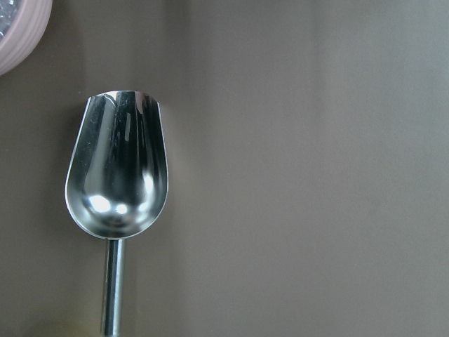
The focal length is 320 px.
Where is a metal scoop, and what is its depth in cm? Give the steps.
Pixel: (117, 175)
Endpoints: (66, 200), (153, 222)
Span in pixels = √((153 - 66)² + (222 - 200)²) = 90 px
True span ≈ 8.5 cm
Distance from the camera = focal length · true span / span in pixels = 320 · 8.5 / 90 = 30.2 cm
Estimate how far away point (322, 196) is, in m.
0.36
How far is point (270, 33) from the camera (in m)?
0.34
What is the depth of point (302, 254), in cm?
36.5
